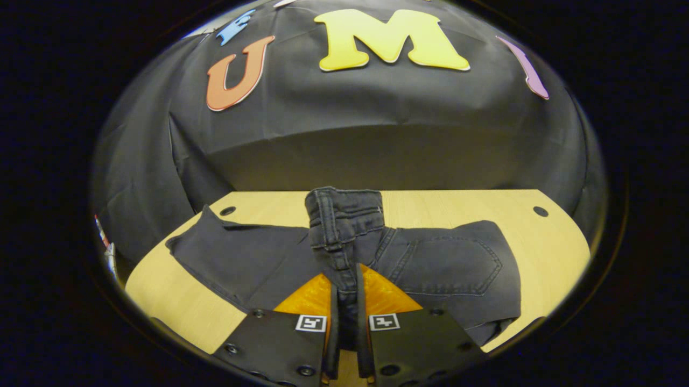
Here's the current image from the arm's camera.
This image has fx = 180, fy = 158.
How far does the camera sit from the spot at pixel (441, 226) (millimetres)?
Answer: 297 millimetres
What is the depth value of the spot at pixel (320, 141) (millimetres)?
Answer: 402 millimetres
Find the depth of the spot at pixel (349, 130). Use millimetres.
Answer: 372 millimetres
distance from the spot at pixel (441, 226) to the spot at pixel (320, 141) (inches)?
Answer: 13.8 inches
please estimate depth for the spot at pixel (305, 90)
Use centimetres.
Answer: 33.3 centimetres
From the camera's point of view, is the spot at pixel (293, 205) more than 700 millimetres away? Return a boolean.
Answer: false
